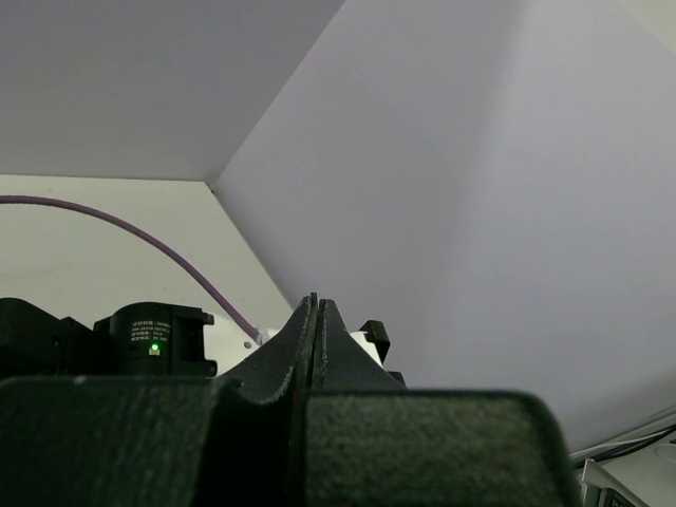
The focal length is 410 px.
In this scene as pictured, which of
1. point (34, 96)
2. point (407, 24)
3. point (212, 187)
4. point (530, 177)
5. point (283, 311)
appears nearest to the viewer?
point (34, 96)

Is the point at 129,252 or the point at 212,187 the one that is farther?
the point at 212,187

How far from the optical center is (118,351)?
29.7 cm

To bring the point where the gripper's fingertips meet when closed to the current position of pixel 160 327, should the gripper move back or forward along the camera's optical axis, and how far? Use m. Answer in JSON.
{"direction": "forward", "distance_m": 0.162}

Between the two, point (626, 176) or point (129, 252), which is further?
point (129, 252)

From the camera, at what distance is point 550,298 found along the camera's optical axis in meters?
0.772

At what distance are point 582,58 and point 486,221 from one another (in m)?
0.318

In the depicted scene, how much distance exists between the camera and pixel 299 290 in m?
1.082

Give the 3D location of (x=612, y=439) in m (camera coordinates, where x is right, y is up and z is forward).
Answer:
(0.497, -0.331, 0.737)

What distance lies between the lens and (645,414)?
72.0cm

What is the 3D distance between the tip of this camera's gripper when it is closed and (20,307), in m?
0.229

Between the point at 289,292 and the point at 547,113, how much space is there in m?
0.704

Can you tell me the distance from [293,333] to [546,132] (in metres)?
0.784

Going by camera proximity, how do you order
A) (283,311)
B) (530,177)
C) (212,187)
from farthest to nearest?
(212,187) → (283,311) → (530,177)

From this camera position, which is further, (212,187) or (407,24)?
(212,187)

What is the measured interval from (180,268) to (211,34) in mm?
456

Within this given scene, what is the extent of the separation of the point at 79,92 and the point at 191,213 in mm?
365

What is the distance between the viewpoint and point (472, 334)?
2.810 ft

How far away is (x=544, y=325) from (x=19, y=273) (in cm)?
91.1

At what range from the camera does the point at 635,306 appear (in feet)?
2.317

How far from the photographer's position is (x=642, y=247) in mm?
690

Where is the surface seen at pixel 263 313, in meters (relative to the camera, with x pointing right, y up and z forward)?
(-0.167, -0.130, 0.949)

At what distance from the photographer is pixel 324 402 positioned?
0.107 feet

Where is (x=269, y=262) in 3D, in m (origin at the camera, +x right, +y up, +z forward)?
(-0.178, -0.016, 1.107)

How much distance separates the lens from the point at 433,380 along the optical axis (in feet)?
2.998

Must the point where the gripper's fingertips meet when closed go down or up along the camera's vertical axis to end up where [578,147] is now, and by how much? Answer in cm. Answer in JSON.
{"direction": "up", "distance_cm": 20.9}

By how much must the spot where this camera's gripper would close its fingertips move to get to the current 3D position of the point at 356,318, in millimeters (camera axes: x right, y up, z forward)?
(54, -131, 844)
